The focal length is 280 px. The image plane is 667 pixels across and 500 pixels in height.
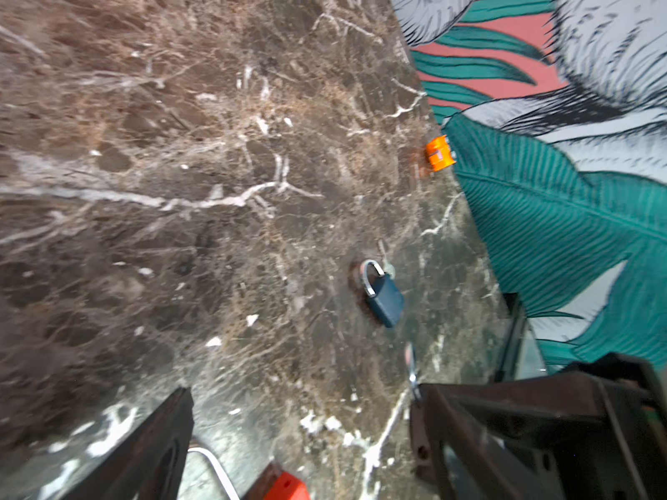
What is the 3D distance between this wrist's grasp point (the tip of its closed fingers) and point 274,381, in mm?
101

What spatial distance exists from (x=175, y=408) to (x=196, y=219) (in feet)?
0.380

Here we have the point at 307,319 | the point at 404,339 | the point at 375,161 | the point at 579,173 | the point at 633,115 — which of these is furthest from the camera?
the point at 579,173

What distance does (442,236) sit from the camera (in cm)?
42.3

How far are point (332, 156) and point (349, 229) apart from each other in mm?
70

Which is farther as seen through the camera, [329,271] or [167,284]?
[329,271]

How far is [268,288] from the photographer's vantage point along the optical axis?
0.197 metres

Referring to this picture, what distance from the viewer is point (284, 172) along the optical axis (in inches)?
9.06

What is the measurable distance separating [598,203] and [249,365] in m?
0.591

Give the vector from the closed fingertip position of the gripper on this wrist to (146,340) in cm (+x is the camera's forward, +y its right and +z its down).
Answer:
(4.3, -8.7, -0.4)

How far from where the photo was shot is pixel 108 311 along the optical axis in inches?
5.07

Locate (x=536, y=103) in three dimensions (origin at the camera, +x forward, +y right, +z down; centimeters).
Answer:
(49.5, 33.2, -22.7)

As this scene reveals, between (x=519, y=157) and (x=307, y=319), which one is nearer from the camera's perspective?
(x=307, y=319)

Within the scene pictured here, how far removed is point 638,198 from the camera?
1.545 ft

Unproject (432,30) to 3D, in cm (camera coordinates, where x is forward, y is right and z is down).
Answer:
(53.8, 18.4, -38.7)

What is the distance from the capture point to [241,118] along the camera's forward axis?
0.210 m

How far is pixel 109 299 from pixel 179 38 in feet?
0.565

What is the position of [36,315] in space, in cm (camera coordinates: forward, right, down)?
(11.0, -13.0, 2.7)

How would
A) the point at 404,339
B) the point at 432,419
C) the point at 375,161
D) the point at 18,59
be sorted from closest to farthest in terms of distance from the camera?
the point at 432,419 → the point at 18,59 → the point at 404,339 → the point at 375,161

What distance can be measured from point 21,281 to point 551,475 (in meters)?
0.272

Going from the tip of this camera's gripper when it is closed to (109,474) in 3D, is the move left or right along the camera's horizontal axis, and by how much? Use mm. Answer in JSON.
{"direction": "left", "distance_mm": 38}

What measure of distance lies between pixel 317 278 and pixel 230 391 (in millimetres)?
101

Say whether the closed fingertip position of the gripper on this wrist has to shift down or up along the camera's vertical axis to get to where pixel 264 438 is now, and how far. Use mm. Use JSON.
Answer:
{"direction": "down", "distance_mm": 61}

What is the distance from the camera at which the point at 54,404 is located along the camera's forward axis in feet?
0.360

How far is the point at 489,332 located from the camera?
0.468 meters

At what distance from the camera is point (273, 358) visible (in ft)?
0.621

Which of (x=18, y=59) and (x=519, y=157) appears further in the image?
(x=519, y=157)
